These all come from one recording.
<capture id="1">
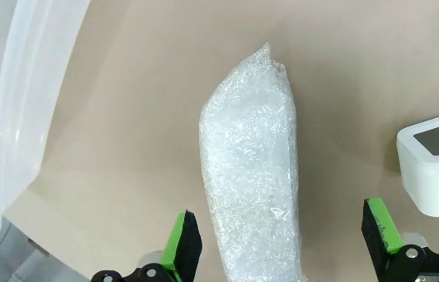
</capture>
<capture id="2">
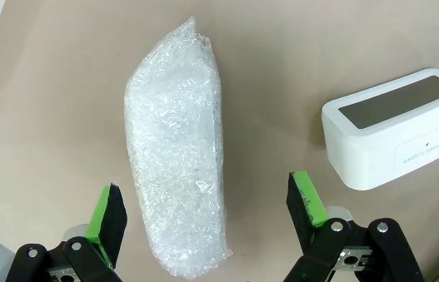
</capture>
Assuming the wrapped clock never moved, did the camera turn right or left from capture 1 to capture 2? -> right
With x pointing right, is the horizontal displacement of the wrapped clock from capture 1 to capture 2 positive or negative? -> negative
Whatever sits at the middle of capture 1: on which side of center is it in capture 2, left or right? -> left
